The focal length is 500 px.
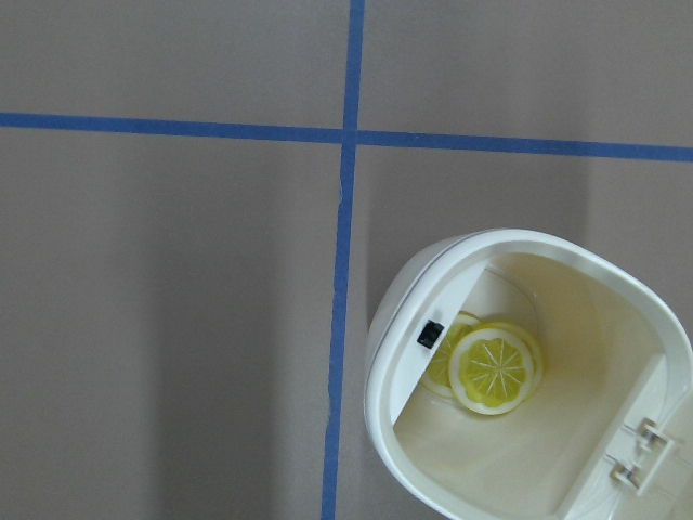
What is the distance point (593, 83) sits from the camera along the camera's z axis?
0.345 meters

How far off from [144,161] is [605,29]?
332 mm

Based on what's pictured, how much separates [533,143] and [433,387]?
18.3cm

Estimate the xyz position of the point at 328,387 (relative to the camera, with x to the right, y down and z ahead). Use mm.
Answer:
(-14, 92, 356)

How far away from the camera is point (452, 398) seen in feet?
1.140

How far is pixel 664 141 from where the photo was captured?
346 mm

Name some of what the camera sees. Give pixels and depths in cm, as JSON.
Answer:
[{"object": "yellow lemon slice", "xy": [497, 368], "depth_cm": 33.8}]

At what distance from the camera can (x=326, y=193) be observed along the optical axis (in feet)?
1.148

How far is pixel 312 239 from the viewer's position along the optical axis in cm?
35.1

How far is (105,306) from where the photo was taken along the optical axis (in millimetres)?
355

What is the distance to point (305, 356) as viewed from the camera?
0.355m

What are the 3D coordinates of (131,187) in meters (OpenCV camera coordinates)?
(-0.152, -0.049, 0.351)

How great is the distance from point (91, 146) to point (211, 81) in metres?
0.096

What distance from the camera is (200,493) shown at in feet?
1.181

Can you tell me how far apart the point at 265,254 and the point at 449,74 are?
0.179 m
